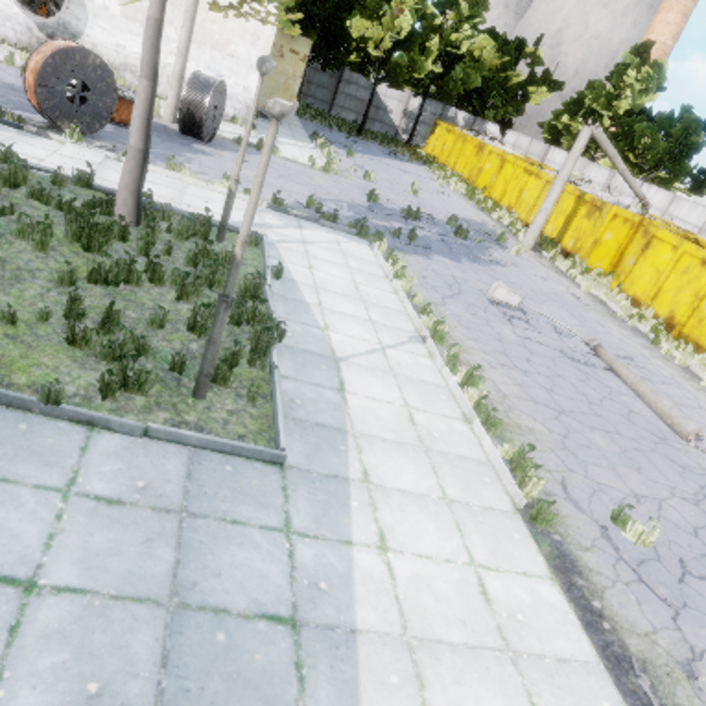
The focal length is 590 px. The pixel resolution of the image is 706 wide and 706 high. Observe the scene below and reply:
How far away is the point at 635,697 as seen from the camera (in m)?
5.24

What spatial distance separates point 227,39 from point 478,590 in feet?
83.8

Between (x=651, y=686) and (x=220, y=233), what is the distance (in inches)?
398

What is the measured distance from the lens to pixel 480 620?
17.6 ft

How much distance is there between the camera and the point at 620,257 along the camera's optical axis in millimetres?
25282

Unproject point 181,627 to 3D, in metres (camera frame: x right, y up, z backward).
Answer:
(-1.27, -2.03, -4.12)

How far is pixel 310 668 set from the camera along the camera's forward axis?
167 inches

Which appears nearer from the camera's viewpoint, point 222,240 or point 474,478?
point 474,478

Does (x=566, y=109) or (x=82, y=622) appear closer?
(x=82, y=622)

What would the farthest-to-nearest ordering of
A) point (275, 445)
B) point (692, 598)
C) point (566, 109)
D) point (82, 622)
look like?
point (566, 109), point (692, 598), point (275, 445), point (82, 622)

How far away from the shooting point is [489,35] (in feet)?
163

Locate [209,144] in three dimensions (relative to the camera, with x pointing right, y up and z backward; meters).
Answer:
(-5.10, 7.20, -20.87)

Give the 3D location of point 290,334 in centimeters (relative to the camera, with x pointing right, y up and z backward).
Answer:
(-103, 27, -938)

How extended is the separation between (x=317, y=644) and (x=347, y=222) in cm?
1473

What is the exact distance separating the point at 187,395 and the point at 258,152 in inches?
719

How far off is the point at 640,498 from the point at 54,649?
7996 mm

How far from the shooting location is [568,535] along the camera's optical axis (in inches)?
283

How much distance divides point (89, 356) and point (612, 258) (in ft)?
76.6

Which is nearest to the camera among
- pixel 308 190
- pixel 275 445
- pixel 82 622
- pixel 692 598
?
pixel 82 622

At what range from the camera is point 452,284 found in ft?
51.7

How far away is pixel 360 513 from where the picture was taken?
19.9ft

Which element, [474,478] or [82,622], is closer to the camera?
[82,622]

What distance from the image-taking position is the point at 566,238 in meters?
26.6
